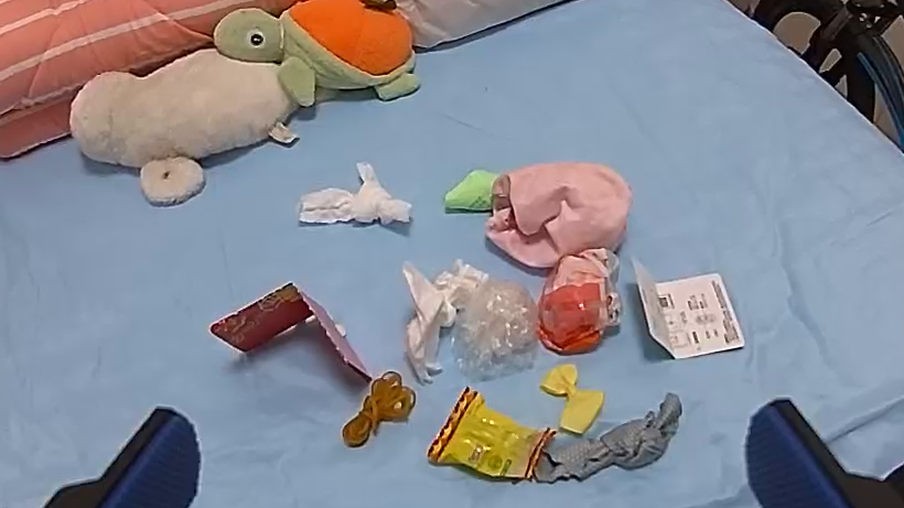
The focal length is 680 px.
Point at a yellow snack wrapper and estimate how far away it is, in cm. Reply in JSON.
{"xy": [484, 449], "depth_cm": 51.1}
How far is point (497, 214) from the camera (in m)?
0.663
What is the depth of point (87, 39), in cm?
71.4
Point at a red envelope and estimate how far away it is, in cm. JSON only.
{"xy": [291, 331], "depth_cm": 60.7}
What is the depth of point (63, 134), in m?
0.798
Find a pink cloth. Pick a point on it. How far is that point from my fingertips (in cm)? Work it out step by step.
Where the fingertips would meet: pixel (472, 401), depth ≈ 13.1 cm
Pink cloth: pixel (561, 209), depth ≈ 62.7 cm
Forward = object depth − fingertip depth = 62.7 − 13.1 = 49.6 cm
Right of the fingertips ≈ 8.2 cm
Down from the fingertips ≈ -4.9 cm
Distance = √(forward² + right² + down²) = √(49.6² + 8.2² + (-4.9)²) = 50.5 cm
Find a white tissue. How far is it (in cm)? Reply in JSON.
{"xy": [354, 204], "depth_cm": 68.4}
